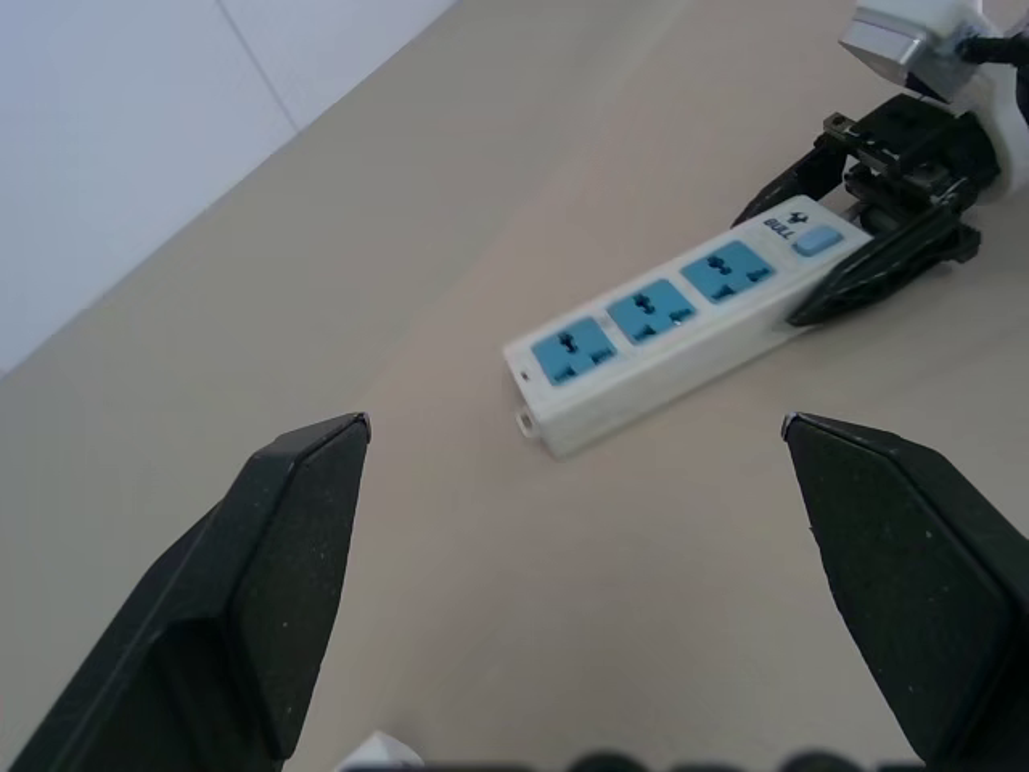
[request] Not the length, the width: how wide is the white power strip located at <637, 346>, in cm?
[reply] approx. 6.0 cm
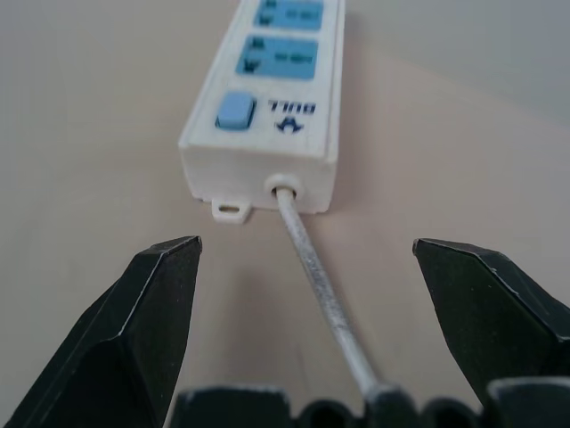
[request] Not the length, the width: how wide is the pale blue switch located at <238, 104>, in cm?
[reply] approx. 1.4 cm
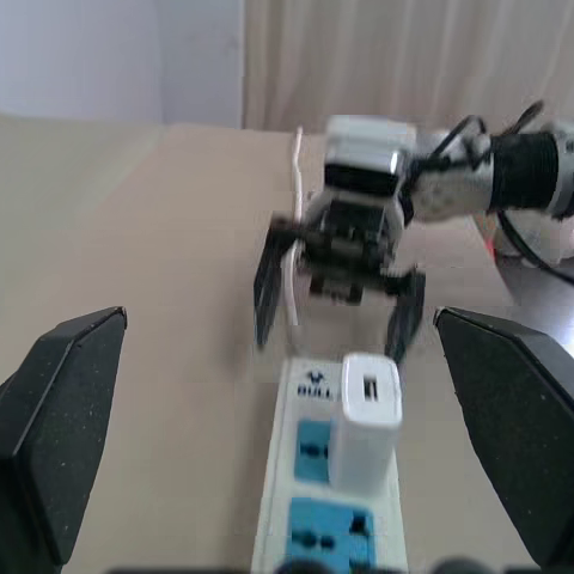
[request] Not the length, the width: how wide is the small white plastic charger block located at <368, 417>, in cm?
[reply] approx. 2.4 cm
